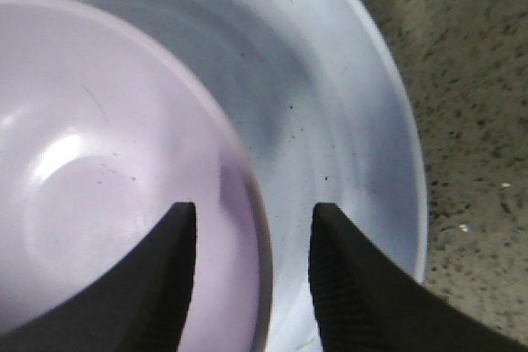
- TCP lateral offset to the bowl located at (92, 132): left by 5.7 centimetres
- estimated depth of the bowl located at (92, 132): 15.9 centimetres
